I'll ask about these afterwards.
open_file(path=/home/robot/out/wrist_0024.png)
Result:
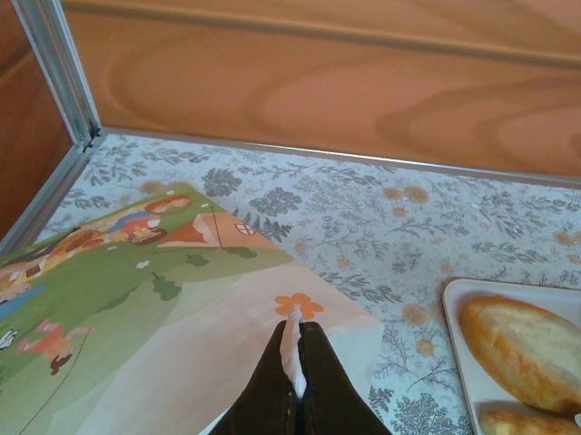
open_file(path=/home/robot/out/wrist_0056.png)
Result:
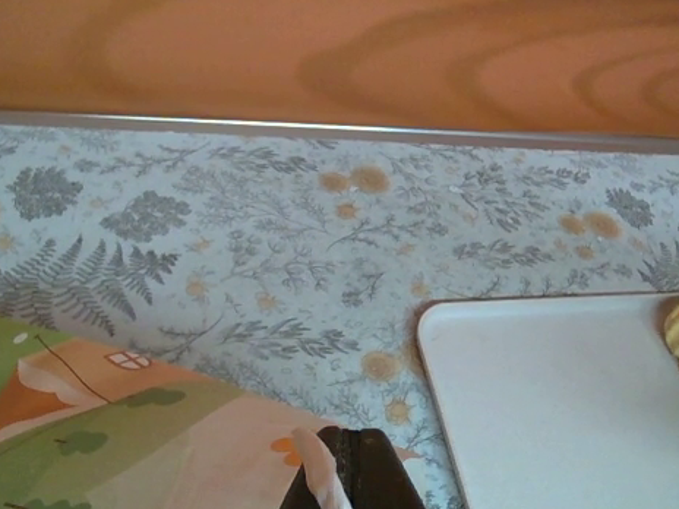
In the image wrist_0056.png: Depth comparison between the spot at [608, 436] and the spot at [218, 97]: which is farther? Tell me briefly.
The spot at [218, 97], by depth.

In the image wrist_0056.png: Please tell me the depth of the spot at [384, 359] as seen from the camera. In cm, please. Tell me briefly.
45.4 cm from the camera.

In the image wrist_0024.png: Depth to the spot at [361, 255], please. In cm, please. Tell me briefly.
About 46.2 cm from the camera.

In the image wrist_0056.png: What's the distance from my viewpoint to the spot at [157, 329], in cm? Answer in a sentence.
I'd estimate 42.9 cm.

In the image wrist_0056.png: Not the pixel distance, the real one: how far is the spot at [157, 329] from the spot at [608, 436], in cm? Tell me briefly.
Roughly 36.3 cm.

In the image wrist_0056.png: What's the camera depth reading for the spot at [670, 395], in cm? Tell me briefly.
About 48.9 cm.

